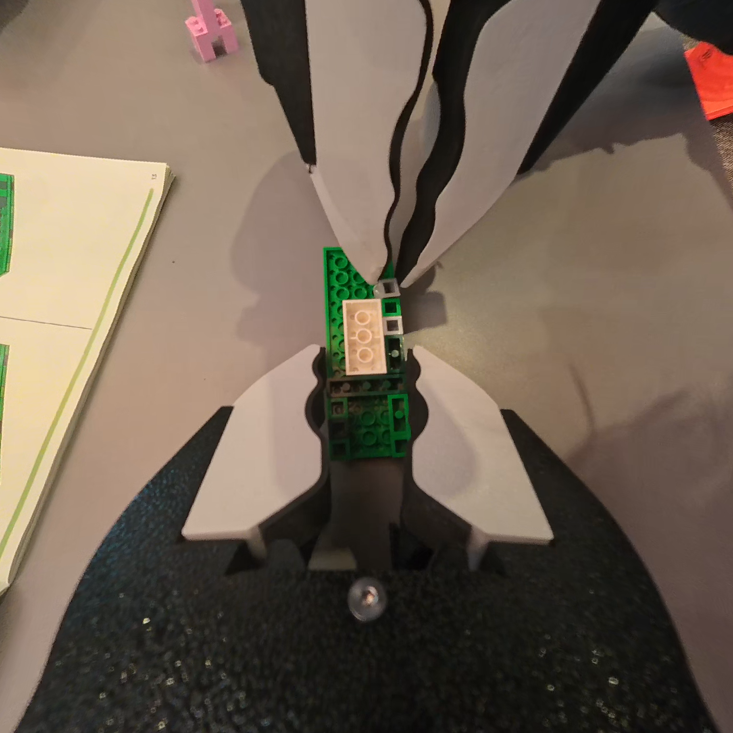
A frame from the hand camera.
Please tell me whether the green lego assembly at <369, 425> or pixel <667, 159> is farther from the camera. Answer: That would be pixel <667, 159>.
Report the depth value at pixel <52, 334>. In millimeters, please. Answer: The camera is 148 millimeters from pixel <52, 334>.
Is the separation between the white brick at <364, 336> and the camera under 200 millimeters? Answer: Yep.
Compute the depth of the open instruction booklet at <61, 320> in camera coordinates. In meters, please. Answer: 0.150 meters or so.
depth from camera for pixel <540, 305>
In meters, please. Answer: Depth: 0.164 meters.
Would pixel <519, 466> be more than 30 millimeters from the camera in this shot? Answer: Yep.
